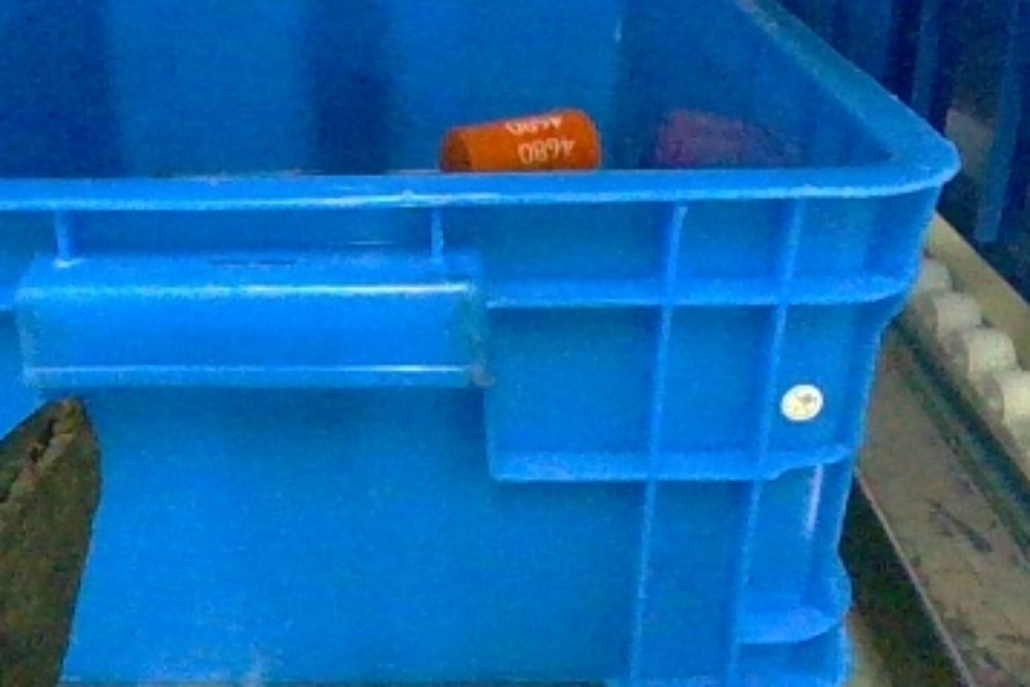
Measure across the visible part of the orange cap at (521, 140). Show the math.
Physical size ≈ 8.3 cm
Edge pixels: (444, 140), (599, 140)
Size in the image = 599 - 444 = 155 px
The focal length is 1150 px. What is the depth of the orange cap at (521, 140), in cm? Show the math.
Depth = focal length * physical size / size in the image = 1150 * 8.3 / 155 = 61.6 cm
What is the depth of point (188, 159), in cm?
69.5
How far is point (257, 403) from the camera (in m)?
0.274
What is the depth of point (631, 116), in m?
0.620
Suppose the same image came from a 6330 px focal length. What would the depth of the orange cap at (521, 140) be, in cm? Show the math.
Depth = focal length * physical size / size in the image = 6330 * 8.3 / 155 = 339.0 cm
